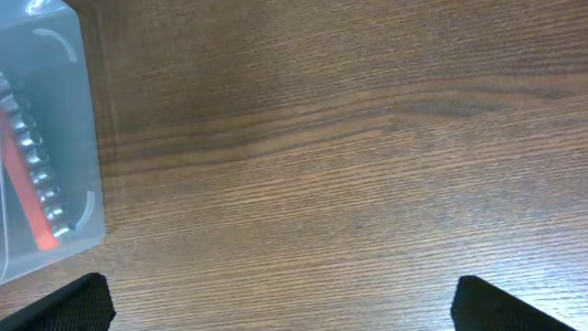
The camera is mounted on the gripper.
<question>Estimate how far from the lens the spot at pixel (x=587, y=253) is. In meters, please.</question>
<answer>0.207 m</answer>
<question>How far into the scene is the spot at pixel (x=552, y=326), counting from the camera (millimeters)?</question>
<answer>67 mm</answer>
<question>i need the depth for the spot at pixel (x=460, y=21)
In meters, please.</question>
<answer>0.217 m</answer>
